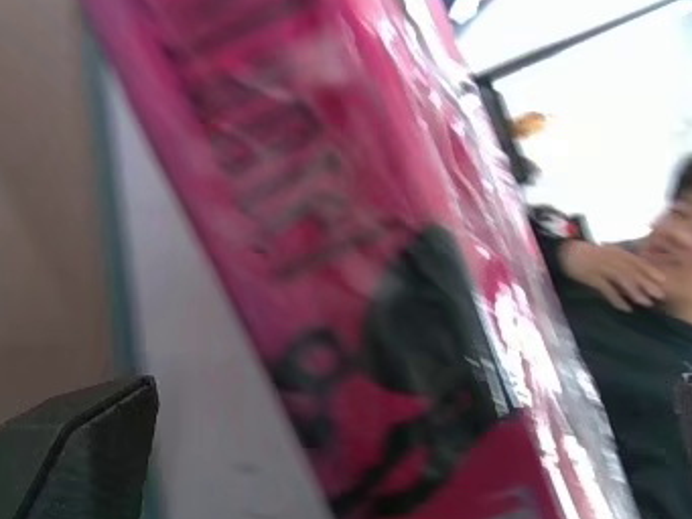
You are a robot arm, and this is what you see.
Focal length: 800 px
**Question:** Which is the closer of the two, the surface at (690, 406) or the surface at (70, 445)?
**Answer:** the surface at (70, 445)

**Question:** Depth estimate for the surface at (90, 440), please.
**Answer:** 7.7 centimetres

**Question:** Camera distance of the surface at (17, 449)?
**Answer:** 7.2 centimetres

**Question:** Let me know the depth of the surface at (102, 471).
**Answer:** 7.9 centimetres

